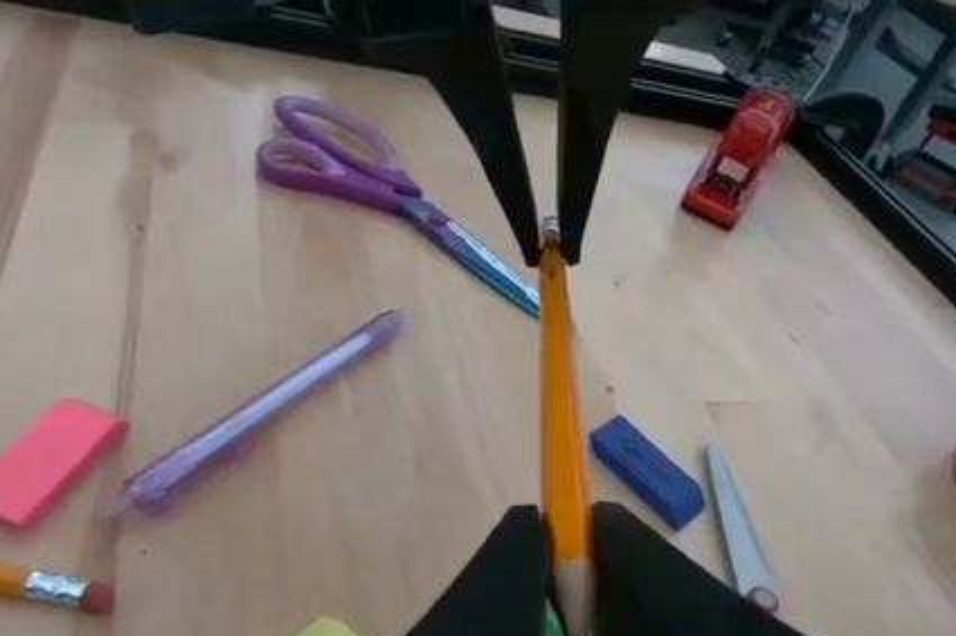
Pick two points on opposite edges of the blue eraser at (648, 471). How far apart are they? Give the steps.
Physical span ≈ 4.9 cm
Edge pixels: (602, 425), (693, 516)
Span in pixels = √((693 - 602)² + (516 - 425)²) = 129 px
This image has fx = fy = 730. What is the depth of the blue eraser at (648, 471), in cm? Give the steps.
Depth = focal length × physical span / span in pixels = 730 × 4.9 / 129 = 27.7 cm
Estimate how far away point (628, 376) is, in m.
0.327
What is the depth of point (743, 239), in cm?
45.8
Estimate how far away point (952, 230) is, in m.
2.921
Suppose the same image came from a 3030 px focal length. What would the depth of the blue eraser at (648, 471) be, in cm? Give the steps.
Depth = focal length × physical span / span in pixels = 3030 × 4.9 / 129 = 115.1 cm
